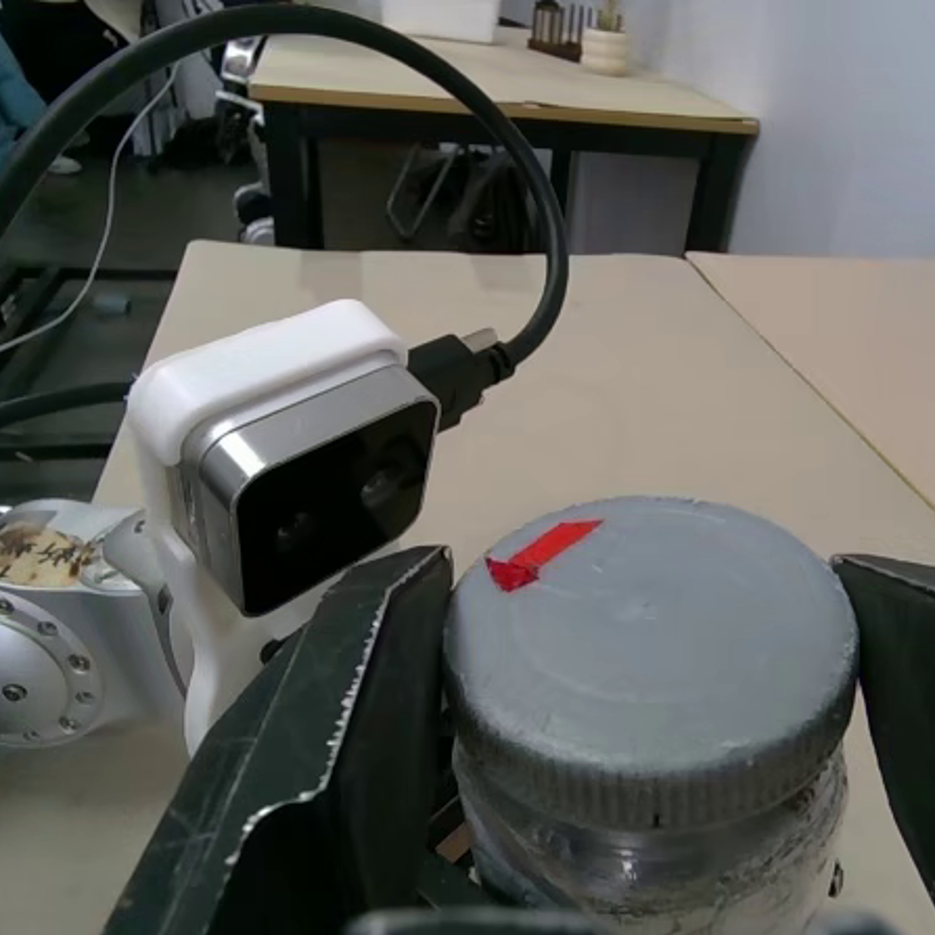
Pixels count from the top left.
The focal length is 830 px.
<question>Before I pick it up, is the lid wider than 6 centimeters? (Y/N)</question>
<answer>N</answer>
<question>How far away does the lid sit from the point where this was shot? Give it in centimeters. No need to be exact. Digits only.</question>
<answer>8</answer>
